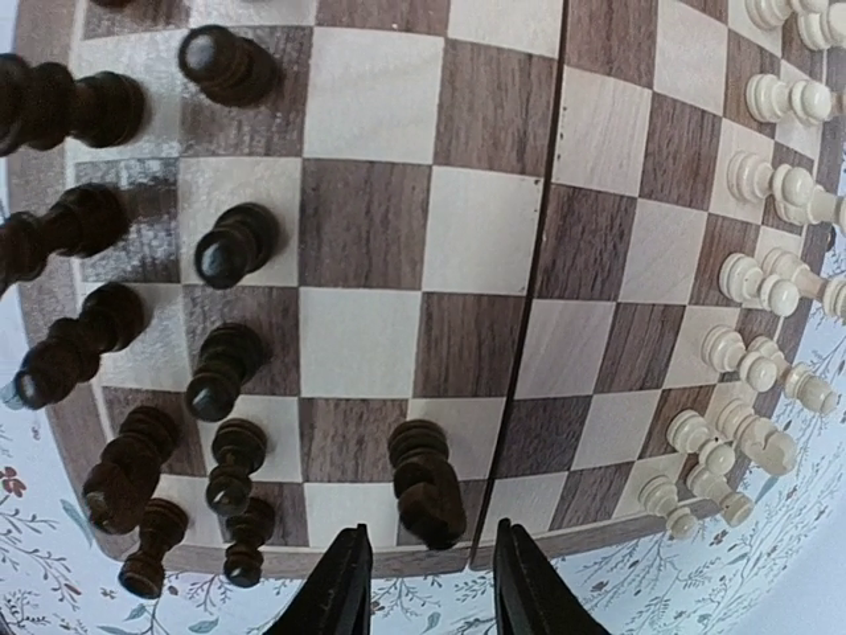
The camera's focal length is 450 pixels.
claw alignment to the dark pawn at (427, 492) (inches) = left by 0.0, then up by 0.3
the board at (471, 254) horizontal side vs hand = right
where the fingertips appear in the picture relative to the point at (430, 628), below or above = above
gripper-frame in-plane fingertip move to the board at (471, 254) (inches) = right by 0.4, then up by 2.1
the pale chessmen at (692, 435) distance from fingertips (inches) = 4.1
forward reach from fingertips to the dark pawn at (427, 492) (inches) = 0.4
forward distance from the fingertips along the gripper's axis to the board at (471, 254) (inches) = 1.7
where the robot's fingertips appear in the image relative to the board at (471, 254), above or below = below
